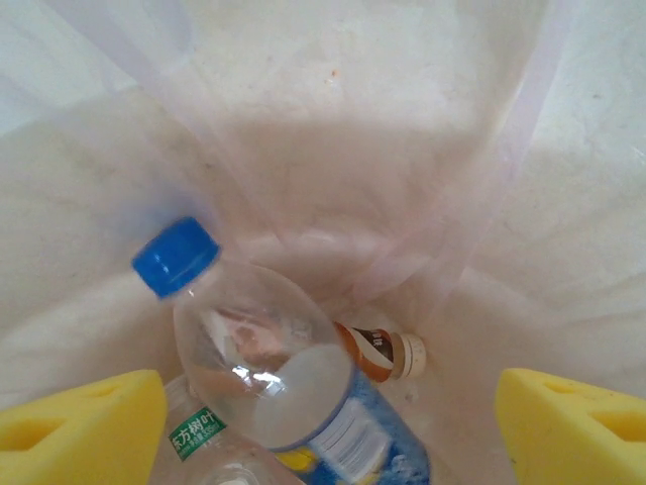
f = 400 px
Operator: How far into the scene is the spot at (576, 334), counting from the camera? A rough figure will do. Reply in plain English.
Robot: The z-distance from the camera to the spot at (576, 334) is 14 cm.
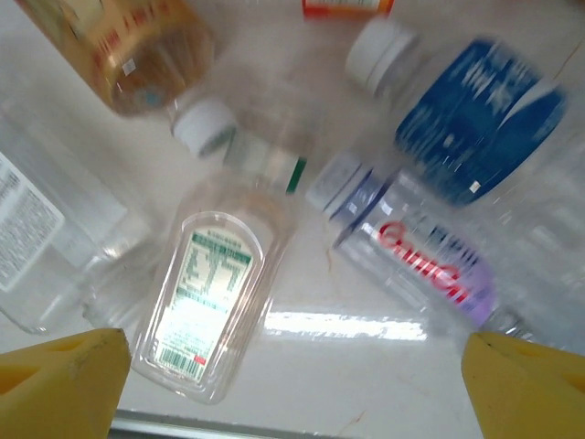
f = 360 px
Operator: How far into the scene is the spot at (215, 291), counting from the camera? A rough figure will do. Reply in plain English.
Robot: The z-distance from the camera to the spot at (215, 291) is 17 cm.
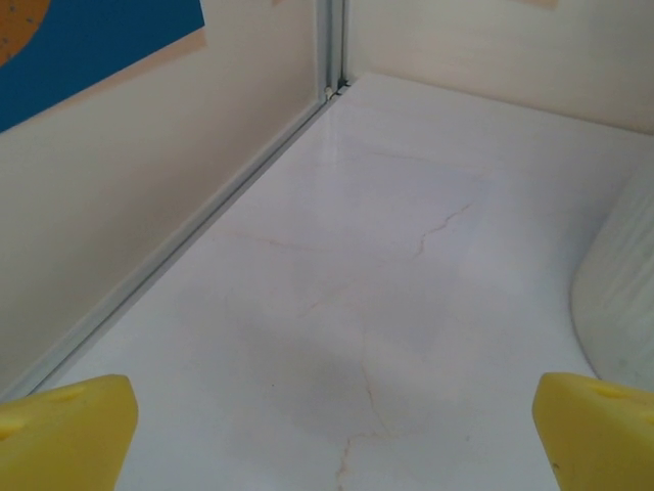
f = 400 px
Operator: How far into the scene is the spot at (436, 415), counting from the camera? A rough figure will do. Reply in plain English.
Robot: The z-distance from the camera to the spot at (436, 415) is 25 cm.
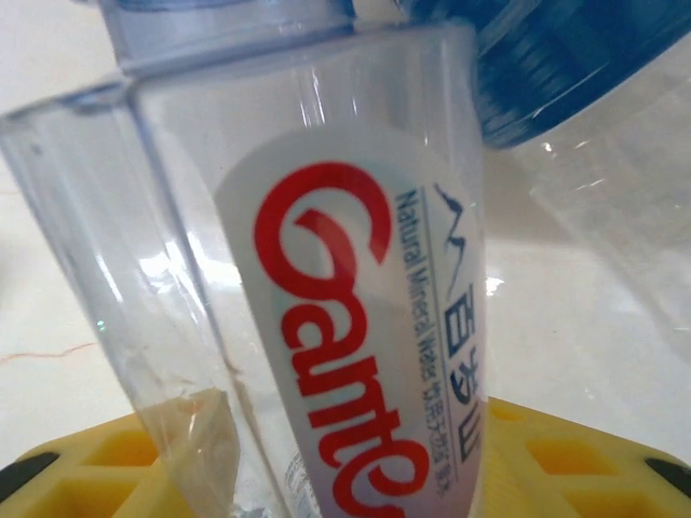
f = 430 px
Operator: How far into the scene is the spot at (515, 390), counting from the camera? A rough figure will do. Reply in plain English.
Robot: The z-distance from the camera to the spot at (515, 390) is 15 cm.
